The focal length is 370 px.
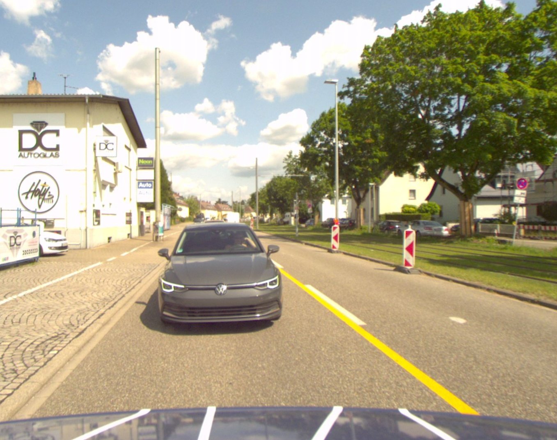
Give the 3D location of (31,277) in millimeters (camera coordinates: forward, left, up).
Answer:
(9157, 6759, -1571)

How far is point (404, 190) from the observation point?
211ft

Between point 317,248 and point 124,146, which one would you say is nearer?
point 317,248

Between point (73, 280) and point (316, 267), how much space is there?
7444 millimetres

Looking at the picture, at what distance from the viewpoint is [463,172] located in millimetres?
25145

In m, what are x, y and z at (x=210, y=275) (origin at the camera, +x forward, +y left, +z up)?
(5.10, 0.99, -0.77)

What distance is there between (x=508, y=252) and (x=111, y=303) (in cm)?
1830

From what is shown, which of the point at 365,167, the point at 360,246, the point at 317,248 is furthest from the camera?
the point at 365,167

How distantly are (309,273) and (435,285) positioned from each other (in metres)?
3.17

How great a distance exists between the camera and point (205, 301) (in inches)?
186

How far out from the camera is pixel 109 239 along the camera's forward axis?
1977 centimetres

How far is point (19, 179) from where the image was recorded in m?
15.9

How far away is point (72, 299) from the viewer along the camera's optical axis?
694 cm

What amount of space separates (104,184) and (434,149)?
22385 millimetres

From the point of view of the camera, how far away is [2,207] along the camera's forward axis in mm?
15737

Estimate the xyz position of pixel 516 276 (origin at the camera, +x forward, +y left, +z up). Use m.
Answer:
(11.62, -6.30, -1.57)

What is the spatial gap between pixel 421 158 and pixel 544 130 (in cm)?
613

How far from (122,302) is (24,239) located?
5851 millimetres

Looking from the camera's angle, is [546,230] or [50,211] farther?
[546,230]

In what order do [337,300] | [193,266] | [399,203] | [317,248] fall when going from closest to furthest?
[193,266] < [337,300] < [317,248] < [399,203]

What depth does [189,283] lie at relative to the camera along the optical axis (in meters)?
4.82

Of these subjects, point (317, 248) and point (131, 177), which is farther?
point (131, 177)

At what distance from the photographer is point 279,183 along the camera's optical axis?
243 feet
